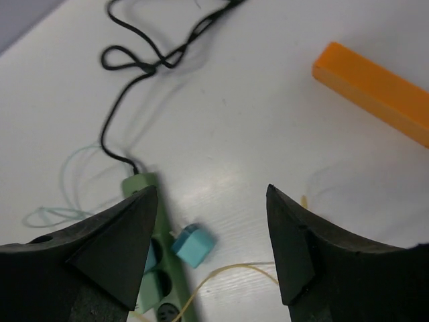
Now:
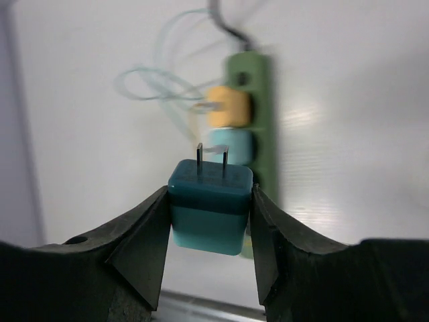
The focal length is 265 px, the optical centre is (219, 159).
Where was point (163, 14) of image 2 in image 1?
[61, 149]
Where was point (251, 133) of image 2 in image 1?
[152, 239]
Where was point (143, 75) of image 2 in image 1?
[49, 202]
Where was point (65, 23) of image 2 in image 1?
out of view
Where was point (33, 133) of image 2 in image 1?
out of view
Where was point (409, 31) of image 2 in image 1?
[239, 147]
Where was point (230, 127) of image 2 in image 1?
hidden
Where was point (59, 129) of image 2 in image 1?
out of view
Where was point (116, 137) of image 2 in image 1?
hidden
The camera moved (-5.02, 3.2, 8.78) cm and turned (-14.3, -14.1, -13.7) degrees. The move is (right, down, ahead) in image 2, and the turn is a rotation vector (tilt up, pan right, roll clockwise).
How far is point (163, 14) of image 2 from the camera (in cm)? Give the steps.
In image 1: (61, 149)
Lens distortion: small
Without the rotation = (61, 149) rotated by (14.3, 14.1, 13.7) degrees = (147, 57)
Parallax in y = 57 - 14 = 43 px
Pixels from centre = 57 - 159 = -102 px
Depth = (focal length · move down - pixels from centre · move ahead) / parallax = (265 · 3.2 - (-102) · 8.78) / 43 = (848 - (-895.56)) / 43 = 1743.56 / 43 = 40.5 cm
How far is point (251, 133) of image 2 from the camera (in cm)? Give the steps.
In image 1: (152, 239)
Lens distortion: small
Without the rotation = (152, 239) rotated by (14.3, 14.1, 13.7) degrees = (211, 160)
Parallax in x = 211 - 251 = -40 px
Pixels from centre = 211 - 219 = -8 px
Depth = (focal length · move right - pixels from centre · move ahead) / parallax = (265 · (-5.02) - (-8) · 8.78) / (-40) = (-1330.3 - (-70.24)) / (-40) = -1260.06 / (-40) = 31.5 cm
